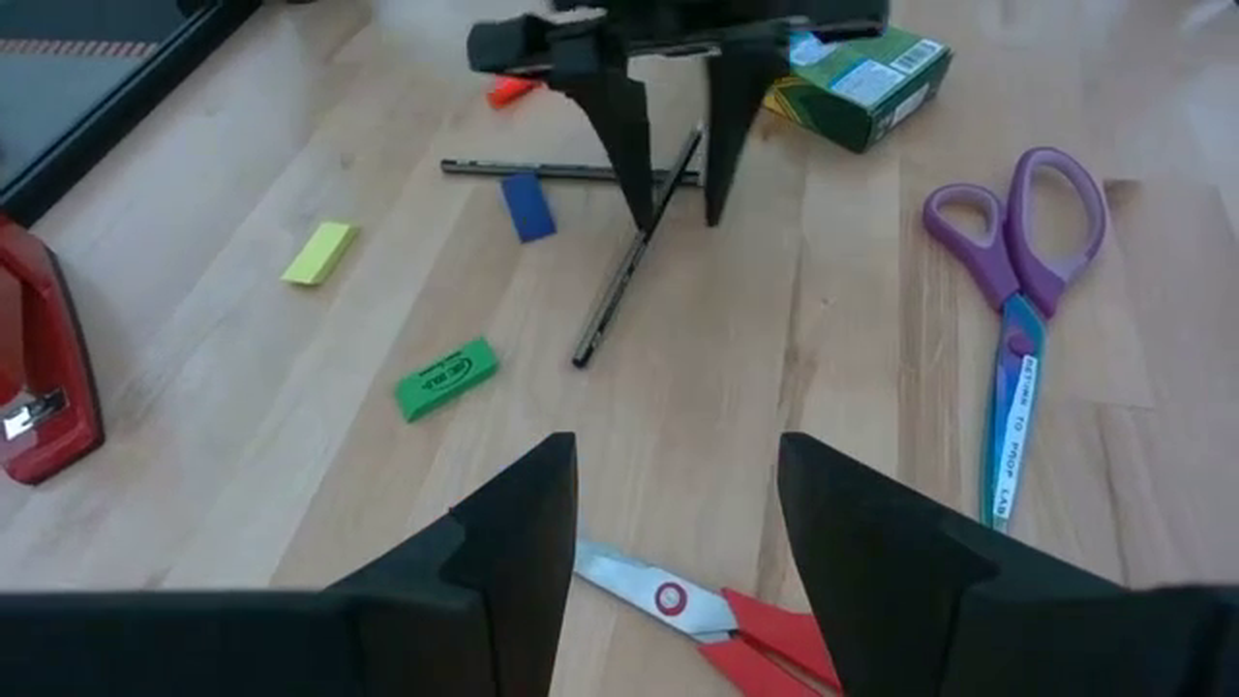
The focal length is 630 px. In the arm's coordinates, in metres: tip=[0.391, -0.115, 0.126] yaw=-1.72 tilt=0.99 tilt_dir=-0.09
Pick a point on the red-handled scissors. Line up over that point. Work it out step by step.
Red-handled scissors: pixel (678, 601)
Spot straight below the gripper: (692, 633)
Gap right in the picture: about -0.004 m
Gap up in the picture: about 0.011 m
Picture right, in the arm's axes = (cos(yaw), sin(yaw)) = (cos(-1.72), sin(-1.72)) = (-0.149, -0.989)
Picture up, in the arm's axes = (-sin(yaw), cos(yaw)) = (0.989, -0.149)
Move = gap right * picture right + gap up * picture up = -0.004 * (-0.149, -0.989) + 0.011 * (0.989, -0.149) = (0.011, 0.002) m
Goal = tip + move = (0.391, -0.115) + (0.011, 0.002) = (0.402, -0.113) m
Distance to move = sqrt(0.011^2 + 0.002^2) = 0.011 m
Lined up to begin with (within 0.02 m)? 0.011 < 0.02, so yes
